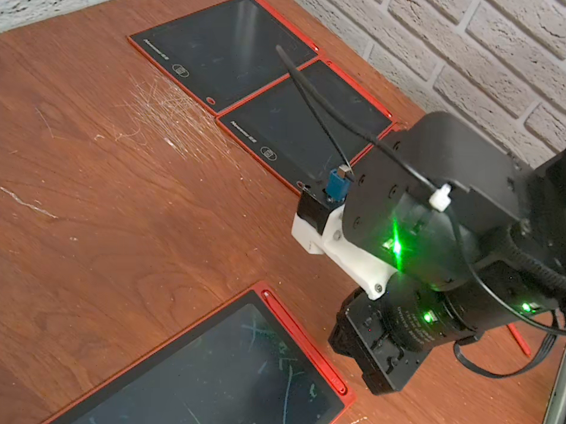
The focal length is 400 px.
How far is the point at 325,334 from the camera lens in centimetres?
37.9

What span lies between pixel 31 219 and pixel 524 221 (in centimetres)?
39.5

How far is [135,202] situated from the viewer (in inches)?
16.68

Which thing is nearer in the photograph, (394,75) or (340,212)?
(340,212)

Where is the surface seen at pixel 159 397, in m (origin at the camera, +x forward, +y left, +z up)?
(0.325, 0.096, -0.140)

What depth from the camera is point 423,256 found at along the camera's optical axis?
18.1 centimetres

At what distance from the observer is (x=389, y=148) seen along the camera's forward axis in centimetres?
18.9

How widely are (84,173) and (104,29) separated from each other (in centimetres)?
20.0

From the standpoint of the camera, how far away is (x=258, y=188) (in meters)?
0.463

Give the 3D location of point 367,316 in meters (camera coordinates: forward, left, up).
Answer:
(0.260, -0.058, -0.067)

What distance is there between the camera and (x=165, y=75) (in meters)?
0.533

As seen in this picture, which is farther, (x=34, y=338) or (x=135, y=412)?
(x=34, y=338)

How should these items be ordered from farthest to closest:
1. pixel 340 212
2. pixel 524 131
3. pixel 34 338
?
pixel 524 131, pixel 34 338, pixel 340 212

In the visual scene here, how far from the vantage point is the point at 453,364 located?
1.259 feet

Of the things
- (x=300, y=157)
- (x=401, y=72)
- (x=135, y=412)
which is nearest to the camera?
(x=135, y=412)

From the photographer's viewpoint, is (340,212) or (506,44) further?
(506,44)

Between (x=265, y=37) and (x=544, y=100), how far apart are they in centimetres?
39.4

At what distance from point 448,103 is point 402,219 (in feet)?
1.670

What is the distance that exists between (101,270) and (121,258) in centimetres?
1.9

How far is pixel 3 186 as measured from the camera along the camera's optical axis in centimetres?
41.0

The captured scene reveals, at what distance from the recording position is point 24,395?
12.38 inches

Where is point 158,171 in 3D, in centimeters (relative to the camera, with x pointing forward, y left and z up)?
(45.0, 12.1, 3.4)

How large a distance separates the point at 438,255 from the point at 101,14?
1.728 feet
